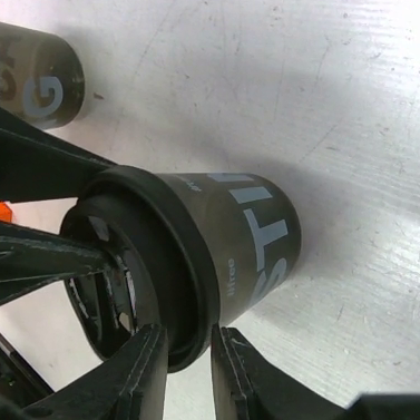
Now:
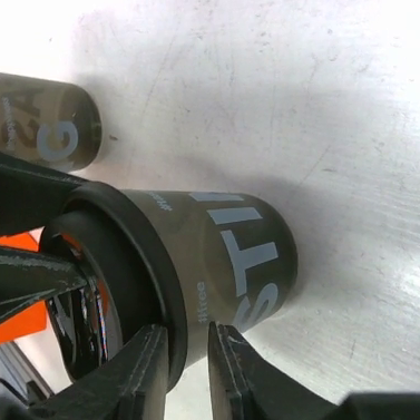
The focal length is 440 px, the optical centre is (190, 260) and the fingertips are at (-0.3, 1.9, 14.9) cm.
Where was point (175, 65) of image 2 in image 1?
[175, 27]
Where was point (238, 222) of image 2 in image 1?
[256, 201]
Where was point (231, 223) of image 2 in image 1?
[250, 202]
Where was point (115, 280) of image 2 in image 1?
[153, 266]
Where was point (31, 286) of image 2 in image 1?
[54, 268]
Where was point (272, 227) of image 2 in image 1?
[280, 204]
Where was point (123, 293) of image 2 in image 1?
[161, 278]
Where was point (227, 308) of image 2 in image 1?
[249, 282]
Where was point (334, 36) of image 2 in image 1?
[349, 20]
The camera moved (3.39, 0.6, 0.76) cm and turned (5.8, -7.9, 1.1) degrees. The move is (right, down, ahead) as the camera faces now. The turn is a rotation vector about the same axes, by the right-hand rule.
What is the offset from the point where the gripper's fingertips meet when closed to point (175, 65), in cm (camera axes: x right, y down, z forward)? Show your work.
Match in image 1: (175, 27)
Lens distortion: small
With the camera's turn undone = (175, 27) rotated by (-5.8, 7.9, -1.1) degrees = (231, 80)
Shift in x = 231 − 175 = 56 px
Pixels from centre = 231 − 190 = 41 px
Depth = (focal length × move right − pixels from centre × move ahead) / shift = (440 × 3.39 − 41 × 0.76) / 56 = (1491.6 − 31.16) / 56 = 1460.44 / 56 = 26.1 cm
Right of the camera = (x − centre x) × depth / focal length = (175 − 190) × 26.1 / 440 = -0.9 cm
Down from the camera = (y − centre y) × depth / focal length = (65 − 260) × 26.1 / 440 = -11.6 cm
From the fingertips = (right, down, depth) − fingertips = (-0.9, -11.6, 26.1) − (-0.3, 1.9, 14.9) = (-0.6, -13.5, 11.2) cm
Between the fingers? no
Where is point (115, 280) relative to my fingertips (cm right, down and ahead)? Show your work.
Match in image 1: (153, 266)
Lens distortion: small
With the camera's turn undone = (153, 266) rotated by (-5.8, 7.9, -1.1) degrees = (214, 311)
Shift in x = 214 − 115 = 99 px
Pixels from centre = 214 − 190 = 24 px
Depth = (focal length × move right − pixels from centre × move ahead) / shift = (440 × 3.39 − 24 × 0.76) / 99 = (1491.6 − 18.24) / 99 = 1473.36 / 99 = 14.9 cm
Right of the camera = (x − centre x) × depth / focal length = (115 − 190) × 14.9 / 440 = -2.5 cm
Down from the camera = (y − centre y) × depth / focal length = (280 − 260) × 14.9 / 440 = 0.7 cm
From the fingertips = (right, down, depth) − fingertips = (-2.5, 0.7, 14.9) − (-0.3, 1.9, 14.9) = (-2.2, -1.2, 0.0) cm
Between the fingers? maybe
